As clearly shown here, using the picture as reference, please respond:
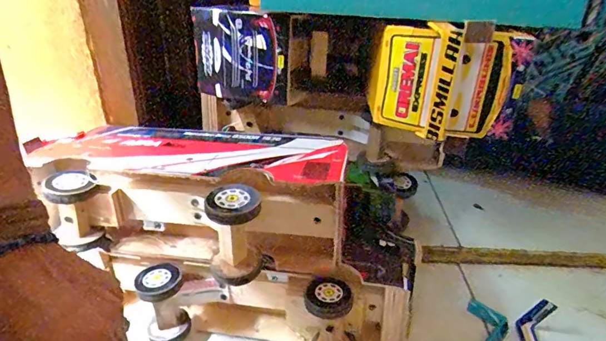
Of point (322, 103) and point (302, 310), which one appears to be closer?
point (302, 310)

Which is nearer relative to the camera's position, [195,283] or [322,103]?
[195,283]

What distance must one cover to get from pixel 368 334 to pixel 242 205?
216mm

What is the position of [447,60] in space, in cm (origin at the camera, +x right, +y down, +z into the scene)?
(13.7, -10.4, 38.5)

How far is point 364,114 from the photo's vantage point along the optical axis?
0.572m

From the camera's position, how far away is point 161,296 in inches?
17.55

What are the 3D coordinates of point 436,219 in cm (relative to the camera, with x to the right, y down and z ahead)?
(22.3, 8.2, 68.2)

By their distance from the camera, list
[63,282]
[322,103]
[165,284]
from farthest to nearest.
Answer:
[322,103] → [165,284] → [63,282]

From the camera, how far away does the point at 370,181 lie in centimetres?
58.0

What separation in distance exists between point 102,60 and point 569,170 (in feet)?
2.409

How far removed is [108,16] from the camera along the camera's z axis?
502 mm

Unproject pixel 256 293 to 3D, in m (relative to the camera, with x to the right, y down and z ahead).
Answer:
(-0.056, 0.146, 0.482)

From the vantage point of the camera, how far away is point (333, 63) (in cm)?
55.4

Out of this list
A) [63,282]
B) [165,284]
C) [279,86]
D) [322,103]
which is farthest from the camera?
[322,103]

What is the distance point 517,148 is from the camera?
681 millimetres

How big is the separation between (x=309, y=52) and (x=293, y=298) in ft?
1.083

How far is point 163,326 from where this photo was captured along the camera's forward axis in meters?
0.473

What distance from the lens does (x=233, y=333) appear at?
1.632ft

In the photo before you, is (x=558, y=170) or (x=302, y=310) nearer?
(x=302, y=310)

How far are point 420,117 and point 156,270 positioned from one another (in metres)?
0.335

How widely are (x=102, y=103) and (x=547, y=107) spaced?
0.603m

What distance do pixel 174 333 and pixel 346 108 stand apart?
1.216 feet

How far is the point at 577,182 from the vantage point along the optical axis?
2.307ft
